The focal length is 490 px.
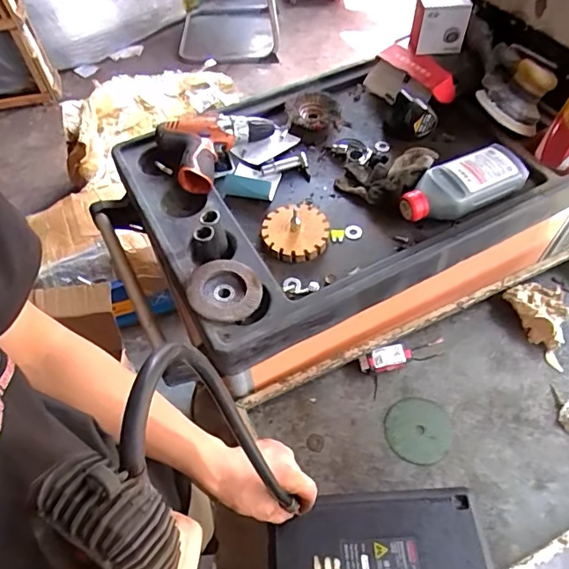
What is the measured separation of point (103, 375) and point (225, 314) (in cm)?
16.3

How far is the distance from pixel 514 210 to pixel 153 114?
4.275 feet

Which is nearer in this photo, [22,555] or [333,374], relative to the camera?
[22,555]

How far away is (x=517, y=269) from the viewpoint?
732mm

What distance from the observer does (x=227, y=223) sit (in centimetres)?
67.3

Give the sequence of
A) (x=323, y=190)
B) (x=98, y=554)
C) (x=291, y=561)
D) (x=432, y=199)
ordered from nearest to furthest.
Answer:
1. (x=98, y=554)
2. (x=291, y=561)
3. (x=432, y=199)
4. (x=323, y=190)

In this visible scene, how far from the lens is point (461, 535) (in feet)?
1.817

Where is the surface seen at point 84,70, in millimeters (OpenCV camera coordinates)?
(-854, -911, 2117)

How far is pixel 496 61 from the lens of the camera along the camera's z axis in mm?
691

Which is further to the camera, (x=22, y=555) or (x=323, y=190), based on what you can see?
(x=323, y=190)

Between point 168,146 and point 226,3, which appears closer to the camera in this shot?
point 168,146

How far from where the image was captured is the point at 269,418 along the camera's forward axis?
703 mm

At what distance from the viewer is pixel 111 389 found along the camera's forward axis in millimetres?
458

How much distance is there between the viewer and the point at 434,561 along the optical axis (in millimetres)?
543

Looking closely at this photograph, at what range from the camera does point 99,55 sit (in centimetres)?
230.1

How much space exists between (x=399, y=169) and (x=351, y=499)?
1.397ft

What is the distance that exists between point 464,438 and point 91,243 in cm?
108.6

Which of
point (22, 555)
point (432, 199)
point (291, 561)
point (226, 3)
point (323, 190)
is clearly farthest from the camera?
point (226, 3)

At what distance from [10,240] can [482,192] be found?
1.726 ft

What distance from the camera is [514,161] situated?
2.125 ft

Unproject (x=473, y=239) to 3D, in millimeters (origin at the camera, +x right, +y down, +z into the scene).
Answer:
(240, -58, 623)

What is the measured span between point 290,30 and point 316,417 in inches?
90.44

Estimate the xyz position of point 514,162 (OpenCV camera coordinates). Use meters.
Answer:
(0.304, -0.161, 0.647)
